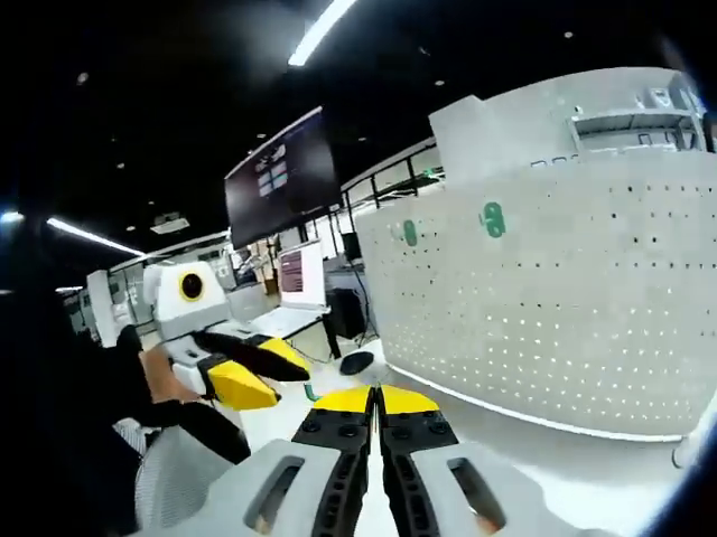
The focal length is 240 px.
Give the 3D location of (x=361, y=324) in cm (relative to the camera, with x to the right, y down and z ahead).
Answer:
(-13.5, 60.3, 280.8)

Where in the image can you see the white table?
(538, 459)

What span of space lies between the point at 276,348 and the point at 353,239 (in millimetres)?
2805

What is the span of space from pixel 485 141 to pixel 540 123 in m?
0.75

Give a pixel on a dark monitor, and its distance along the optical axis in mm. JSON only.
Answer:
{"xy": [280, 179], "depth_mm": 703}

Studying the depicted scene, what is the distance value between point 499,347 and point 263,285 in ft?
14.66

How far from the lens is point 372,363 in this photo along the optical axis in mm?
602

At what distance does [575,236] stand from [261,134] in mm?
3101

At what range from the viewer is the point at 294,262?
2.963ft

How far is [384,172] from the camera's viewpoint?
440.5 centimetres

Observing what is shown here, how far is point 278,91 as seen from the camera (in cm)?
161.6

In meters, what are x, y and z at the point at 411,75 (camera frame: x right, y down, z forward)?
(0.409, -2.092, 1.802)

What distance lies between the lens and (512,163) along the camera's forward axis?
6.994 ft

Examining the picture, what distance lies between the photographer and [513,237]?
24.8 centimetres

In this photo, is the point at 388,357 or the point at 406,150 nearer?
the point at 388,357

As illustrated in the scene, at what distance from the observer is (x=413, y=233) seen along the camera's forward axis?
383 mm

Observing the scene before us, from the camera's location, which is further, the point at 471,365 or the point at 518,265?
the point at 471,365

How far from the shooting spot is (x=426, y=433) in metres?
0.06

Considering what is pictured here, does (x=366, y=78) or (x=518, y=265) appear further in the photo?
(x=366, y=78)

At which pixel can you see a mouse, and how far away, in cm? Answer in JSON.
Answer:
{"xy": [356, 364], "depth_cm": 59.0}
